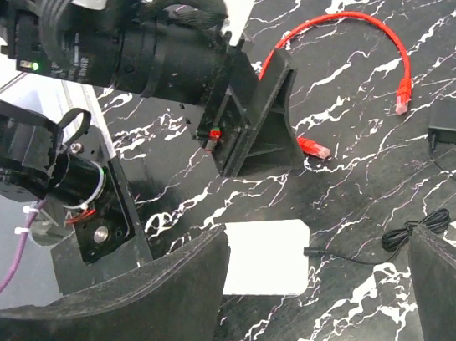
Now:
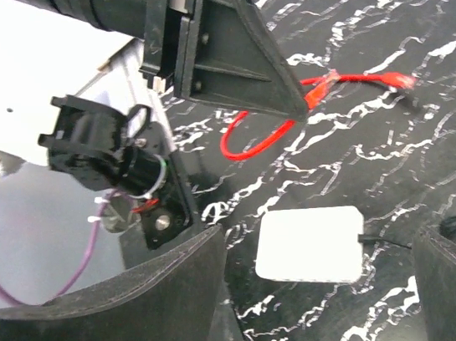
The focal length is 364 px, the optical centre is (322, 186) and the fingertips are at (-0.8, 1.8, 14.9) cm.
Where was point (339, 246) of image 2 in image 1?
[288, 258]
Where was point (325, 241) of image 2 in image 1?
[275, 253]
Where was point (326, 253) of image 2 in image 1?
[276, 266]
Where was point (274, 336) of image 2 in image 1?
out of view
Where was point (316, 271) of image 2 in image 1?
[269, 284]
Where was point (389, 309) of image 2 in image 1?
[334, 320]
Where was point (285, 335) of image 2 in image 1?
out of view
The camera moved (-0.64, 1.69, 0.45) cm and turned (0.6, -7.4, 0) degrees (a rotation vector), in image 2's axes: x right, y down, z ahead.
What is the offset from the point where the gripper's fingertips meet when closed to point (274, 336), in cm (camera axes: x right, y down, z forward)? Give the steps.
Match in image 1: out of view, so can't triangulate
Depth ≈ 35.6 cm
Right of the camera = (x - centre x) × depth / focal length = (274 - 322) × 35.6 / 364 = -4.7 cm
Down from the camera = (y - centre y) × depth / focal length = (336 - 186) × 35.6 / 364 = 14.7 cm
From the fingertips = (right, down, depth) - fingertips = (-4.7, 14.7, 35.6) - (-0.8, 1.8, 14.9) = (-3.9, 12.9, 20.7) cm
Between the fingers? no
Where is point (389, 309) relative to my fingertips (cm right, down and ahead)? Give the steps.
Match in image 1: (334, 320)
Lens distortion: small
Without the rotation = (334, 320) rotated by (-0.6, 7.4, 0) degrees = (382, 326)
Parallax in y = 326 - 309 = 17 px
Pixels from centre = 326 - 186 = 140 px
Depth = (focal length × move down - pixels from centre × move ahead) / parallax = (364 × 1.69 - 140 × 0.45) / 17 = (615.16 - 63) / 17 = 552.16 / 17 = 32.5 cm
Right of the camera = (x - centre x) × depth / focal length = (389 - 322) × 32.5 / 364 = 6.0 cm
Down from the camera = (y - centre y) × depth / focal length = (309 - 186) × 32.5 / 364 = 11.0 cm
From the fingertips = (right, down, depth) - fingertips = (6.0, 11.0, 32.5) - (-0.8, 1.8, 14.9) = (6.8, 9.2, 17.6) cm
Between the fingers? no
